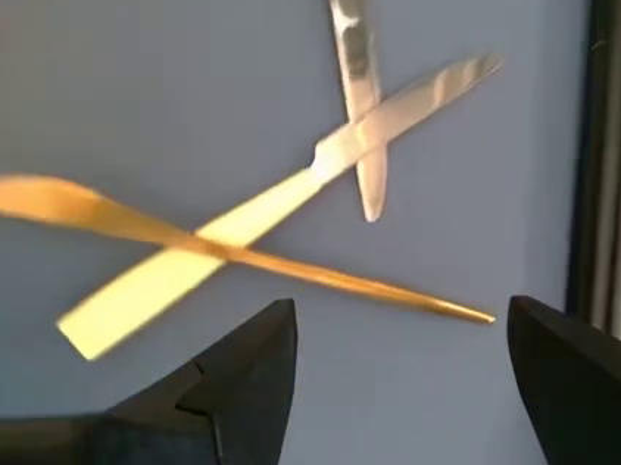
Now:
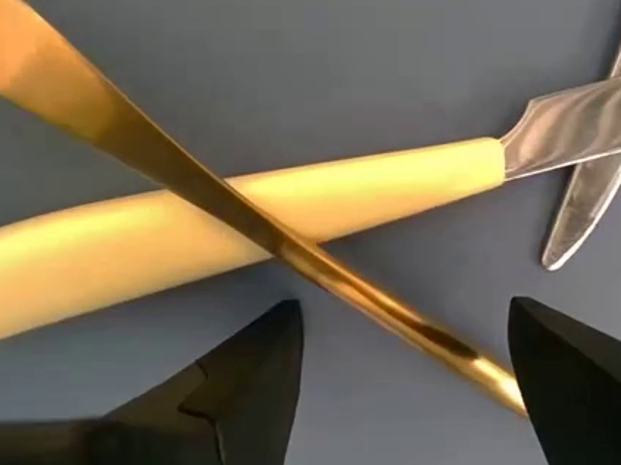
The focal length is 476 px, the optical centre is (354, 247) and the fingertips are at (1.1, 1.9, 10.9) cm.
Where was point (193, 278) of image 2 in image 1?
[192, 287]
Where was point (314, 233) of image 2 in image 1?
[243, 243]
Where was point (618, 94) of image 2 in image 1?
[361, 125]
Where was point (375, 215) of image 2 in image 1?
[268, 222]
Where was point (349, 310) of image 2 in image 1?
[284, 278]
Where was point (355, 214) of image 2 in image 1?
[258, 225]
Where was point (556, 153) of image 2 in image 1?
[343, 165]
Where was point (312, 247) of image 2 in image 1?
[246, 251]
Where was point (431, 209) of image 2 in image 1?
[295, 213]
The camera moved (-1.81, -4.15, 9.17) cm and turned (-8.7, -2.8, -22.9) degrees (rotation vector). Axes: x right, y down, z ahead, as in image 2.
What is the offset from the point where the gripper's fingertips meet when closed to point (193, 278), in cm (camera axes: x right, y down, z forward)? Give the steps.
In image 1: (192, 287)
Lens distortion: small
Corrected for the turn = (192, 287) rotated by (8.7, 2.8, 22.9) degrees = (227, 155)
Parallax in y = 155 - 278 = -123 px
Pixels from centre = 155 - 247 = -92 px
Depth = (focal length * move down - pixels from centre * move ahead) / parallax = (476 * (-4.15) - (-92) * 9.17) / (-123) = (-1975.4 - (-843.64)) / (-123) = -1131.76 / (-123) = 9.2 cm
Right of the camera = (x - centre x) * depth / focal length = (193 - 354) * 9.2 / 476 = -3.1 cm
Down from the camera = (y - centre y) * depth / focal length = (278 - 247) * 9.2 / 476 = 0.6 cm
Offset = (right, down, depth) - fingertips = (-3.1, 0.6, 9.2) - (1.1, 1.9, 10.9) = (-4.2, -1.3, -1.7) cm
Would closing now pinch that exact spot? maybe
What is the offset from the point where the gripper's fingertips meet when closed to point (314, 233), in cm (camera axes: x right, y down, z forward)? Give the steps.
In image 1: (243, 243)
Lens distortion: small
Corrected for the turn = (243, 243) rotated by (8.7, 2.8, 22.9) degrees = (290, 133)
Parallax in y = 133 - 233 = -100 px
Pixels from centre = 133 - 247 = -114 px
Depth = (focal length * move down - pixels from centre * move ahead) / parallax = (476 * (-4.15) - (-114) * 9.17) / (-100) = (-1975.4 - (-1045.38)) / (-100) = -930.02 / (-100) = 9.3 cm
Right of the camera = (x - centre x) * depth / focal length = (314 - 354) * 9.3 / 476 = -0.8 cm
Down from the camera = (y - centre y) * depth / focal length = (233 - 247) * 9.3 / 476 = -0.3 cm
Offset = (right, down, depth) - fingertips = (-0.8, -0.3, 9.3) - (1.1, 1.9, 10.9) = (-1.9, -2.2, -1.6) cm
Would closing now pinch that exact spot? no
